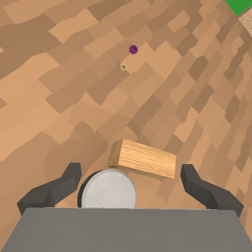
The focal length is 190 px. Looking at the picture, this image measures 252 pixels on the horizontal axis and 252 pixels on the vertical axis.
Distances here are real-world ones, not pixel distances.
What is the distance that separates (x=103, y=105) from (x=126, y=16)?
229 mm

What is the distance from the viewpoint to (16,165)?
0.861ft

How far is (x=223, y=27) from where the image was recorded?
24.11 inches

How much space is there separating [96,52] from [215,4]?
51.4 centimetres

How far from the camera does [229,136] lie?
19.03 inches

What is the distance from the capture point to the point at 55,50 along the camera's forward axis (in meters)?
0.330

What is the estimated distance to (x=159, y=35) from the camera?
1.506 ft

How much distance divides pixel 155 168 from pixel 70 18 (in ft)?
1.029

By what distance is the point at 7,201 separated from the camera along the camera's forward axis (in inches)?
9.75

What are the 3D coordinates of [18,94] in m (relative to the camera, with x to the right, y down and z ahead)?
(-0.158, -0.046, 0.286)

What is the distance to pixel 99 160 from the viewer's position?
0.315 m

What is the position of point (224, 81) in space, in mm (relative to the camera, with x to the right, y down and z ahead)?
(282, -127, 535)

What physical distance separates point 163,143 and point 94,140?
0.470 ft

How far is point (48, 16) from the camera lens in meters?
0.340

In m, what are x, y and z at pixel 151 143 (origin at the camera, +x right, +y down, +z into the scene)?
(0.051, 0.035, 0.369)

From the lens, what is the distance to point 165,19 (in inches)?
19.11
